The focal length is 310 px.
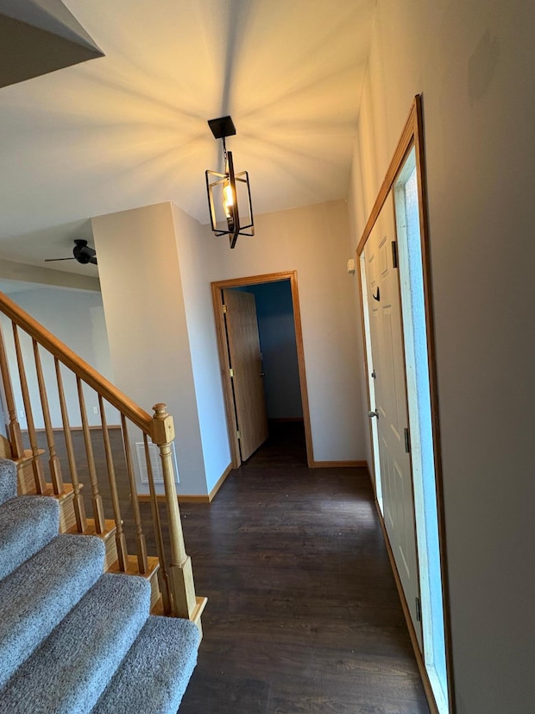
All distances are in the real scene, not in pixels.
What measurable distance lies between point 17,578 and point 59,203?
8.16ft

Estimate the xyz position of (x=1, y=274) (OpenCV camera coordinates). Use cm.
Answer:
(-309, -95, 364)

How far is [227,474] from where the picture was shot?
3380 mm

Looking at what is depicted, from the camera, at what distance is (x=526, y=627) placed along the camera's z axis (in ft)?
1.77

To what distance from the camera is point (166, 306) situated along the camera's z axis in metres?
2.78

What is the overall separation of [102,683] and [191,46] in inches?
94.0

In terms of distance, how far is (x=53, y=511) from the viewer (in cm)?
153

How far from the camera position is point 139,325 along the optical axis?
2.85m

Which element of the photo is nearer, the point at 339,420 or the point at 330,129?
the point at 330,129

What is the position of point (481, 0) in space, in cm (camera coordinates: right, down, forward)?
(35, -58, 50)

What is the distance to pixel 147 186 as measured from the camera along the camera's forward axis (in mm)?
2358

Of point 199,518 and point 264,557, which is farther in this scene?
point 199,518

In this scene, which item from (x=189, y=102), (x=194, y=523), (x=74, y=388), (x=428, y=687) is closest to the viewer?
(x=428, y=687)

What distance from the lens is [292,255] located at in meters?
3.16

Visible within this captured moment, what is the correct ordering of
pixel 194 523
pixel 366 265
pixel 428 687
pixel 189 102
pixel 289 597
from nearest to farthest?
pixel 428 687, pixel 189 102, pixel 289 597, pixel 366 265, pixel 194 523

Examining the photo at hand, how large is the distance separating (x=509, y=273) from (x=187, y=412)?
2.69 meters

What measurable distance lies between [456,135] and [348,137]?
5.42ft

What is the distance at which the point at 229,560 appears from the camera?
2.14 meters

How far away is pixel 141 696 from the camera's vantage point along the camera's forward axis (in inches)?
44.8

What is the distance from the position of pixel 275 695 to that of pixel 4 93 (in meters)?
2.84

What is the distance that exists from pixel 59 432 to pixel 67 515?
4614mm

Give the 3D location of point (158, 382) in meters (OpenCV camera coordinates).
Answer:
(-1.00, 0.23, 2.87)

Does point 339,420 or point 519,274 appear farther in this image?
point 339,420
